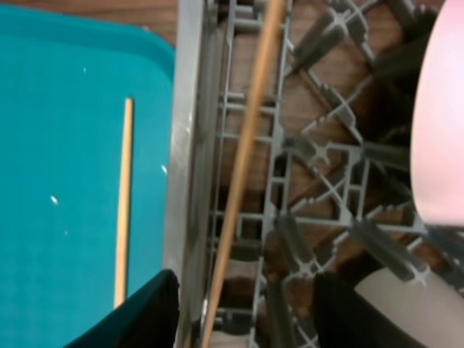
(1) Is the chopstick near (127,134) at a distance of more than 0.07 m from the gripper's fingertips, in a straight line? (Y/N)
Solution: Y
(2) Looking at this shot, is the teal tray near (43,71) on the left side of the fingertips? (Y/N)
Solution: Y
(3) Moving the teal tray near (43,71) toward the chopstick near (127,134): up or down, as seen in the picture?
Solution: down
